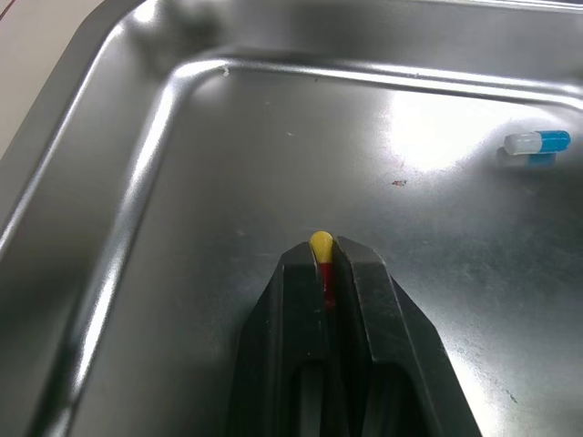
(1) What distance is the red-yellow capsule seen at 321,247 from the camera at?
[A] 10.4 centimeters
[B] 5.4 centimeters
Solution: A
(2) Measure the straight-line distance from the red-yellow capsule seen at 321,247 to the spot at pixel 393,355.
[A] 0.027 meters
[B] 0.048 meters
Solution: B
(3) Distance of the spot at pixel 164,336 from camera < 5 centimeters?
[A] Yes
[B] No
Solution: B
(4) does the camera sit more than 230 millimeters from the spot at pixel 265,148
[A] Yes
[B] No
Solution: B
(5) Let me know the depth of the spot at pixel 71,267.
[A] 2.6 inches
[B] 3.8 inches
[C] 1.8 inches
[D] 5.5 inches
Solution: B
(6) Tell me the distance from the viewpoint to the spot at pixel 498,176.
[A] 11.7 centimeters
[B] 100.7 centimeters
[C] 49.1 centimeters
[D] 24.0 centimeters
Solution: A
